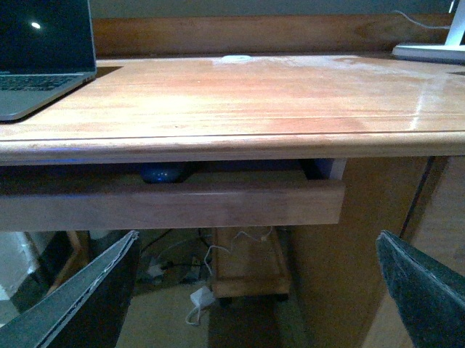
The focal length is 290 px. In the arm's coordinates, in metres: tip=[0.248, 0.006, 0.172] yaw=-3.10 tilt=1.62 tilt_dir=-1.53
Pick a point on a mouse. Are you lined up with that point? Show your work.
Mouse: at (163, 172)
Going straight down, the gripper lands at: (254, 308)
Gap right in the image ≈ -0.081 m
Gap up in the image ≈ 0.191 m
Image right, in the arm's axes = (cos(yaw), sin(yaw)) = (cos(-3.10), sin(-3.10)) = (-0.999, -0.042)
Image up, in the arm's axes = (-sin(yaw), cos(yaw)) = (0.042, -0.999)
Move = gap right × image right + gap up × image up = -0.081 × (-0.999, -0.042) + 0.191 × (0.042, -0.999) = (0.089, -0.187) m
New position = tip + move = (0.248, 0.006) + (0.089, -0.187) = (0.337, -0.181) m
Distance to move = √(0.089² + (-0.187)²) = 0.207 m
Lined up (within 0.02 m)? 0.207 ≥ 0.02, so no
